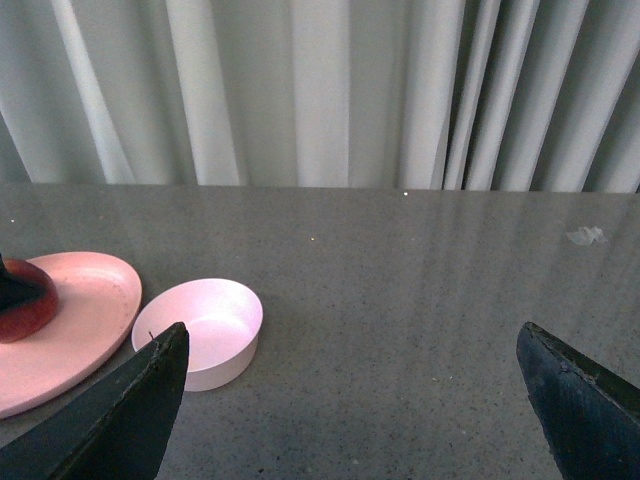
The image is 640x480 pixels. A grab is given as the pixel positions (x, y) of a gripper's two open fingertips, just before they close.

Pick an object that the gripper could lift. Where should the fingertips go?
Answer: [[224, 332], [265, 298]]

